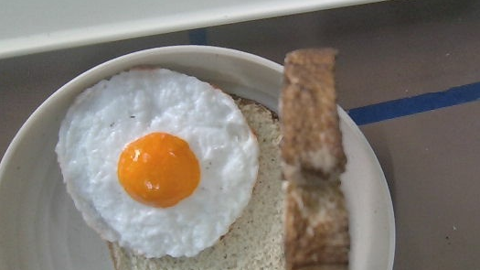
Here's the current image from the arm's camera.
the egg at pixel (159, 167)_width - 9.2 centimeters
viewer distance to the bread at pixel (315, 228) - 9.5 centimeters
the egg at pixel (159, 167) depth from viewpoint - 18.8 centimeters
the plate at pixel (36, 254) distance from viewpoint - 20.9 centimeters
